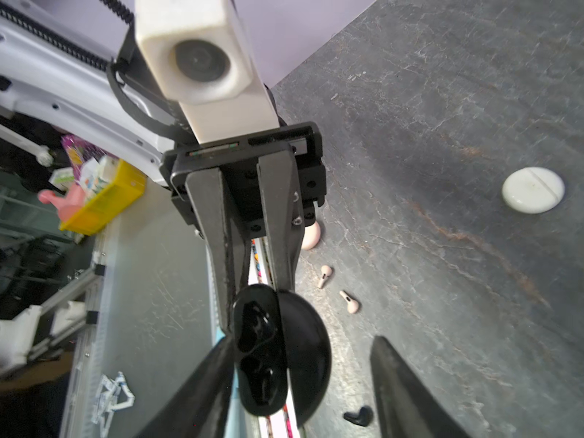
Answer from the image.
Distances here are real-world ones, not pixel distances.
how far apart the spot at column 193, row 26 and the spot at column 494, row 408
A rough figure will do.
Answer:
That's roughly 14 inches.
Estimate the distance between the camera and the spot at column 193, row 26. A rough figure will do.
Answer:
Maybe 3 inches.
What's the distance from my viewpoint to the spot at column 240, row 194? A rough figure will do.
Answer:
6 inches or so.
